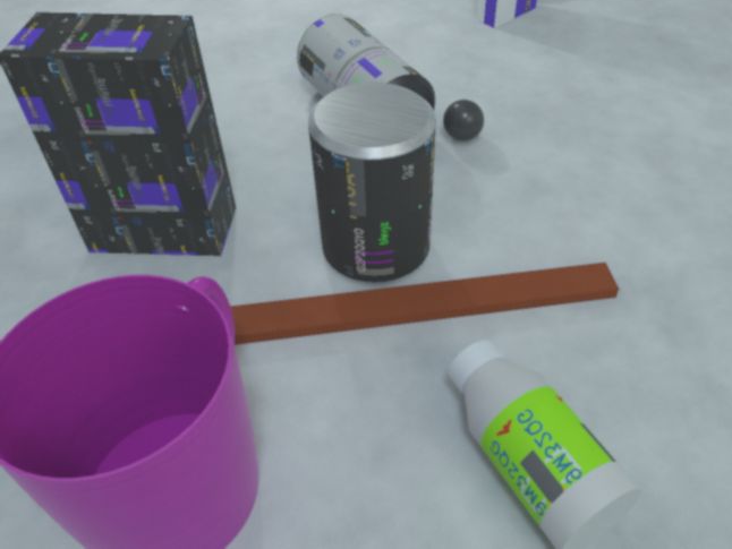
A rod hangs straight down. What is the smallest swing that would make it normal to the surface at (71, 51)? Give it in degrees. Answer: 2
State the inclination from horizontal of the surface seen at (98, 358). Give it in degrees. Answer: 88
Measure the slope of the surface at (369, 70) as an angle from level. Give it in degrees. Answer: 23
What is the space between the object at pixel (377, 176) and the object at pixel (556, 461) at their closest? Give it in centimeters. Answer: 8.6
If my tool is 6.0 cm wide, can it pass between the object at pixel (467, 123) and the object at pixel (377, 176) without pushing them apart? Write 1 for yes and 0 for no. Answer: 1
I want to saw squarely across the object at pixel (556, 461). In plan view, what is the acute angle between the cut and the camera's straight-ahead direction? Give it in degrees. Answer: 61
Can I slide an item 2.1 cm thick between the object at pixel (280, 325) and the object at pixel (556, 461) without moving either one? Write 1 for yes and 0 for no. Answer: 1
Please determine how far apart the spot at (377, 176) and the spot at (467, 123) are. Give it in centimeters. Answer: 17.7
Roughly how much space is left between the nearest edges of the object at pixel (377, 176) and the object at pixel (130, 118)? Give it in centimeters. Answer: 6.7
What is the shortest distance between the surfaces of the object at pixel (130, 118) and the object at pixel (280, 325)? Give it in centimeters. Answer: 5.2
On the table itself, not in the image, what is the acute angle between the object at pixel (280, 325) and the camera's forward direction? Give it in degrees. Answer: 85
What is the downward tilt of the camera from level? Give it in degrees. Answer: 48
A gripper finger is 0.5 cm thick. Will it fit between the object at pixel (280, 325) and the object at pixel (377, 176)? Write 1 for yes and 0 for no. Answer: 1
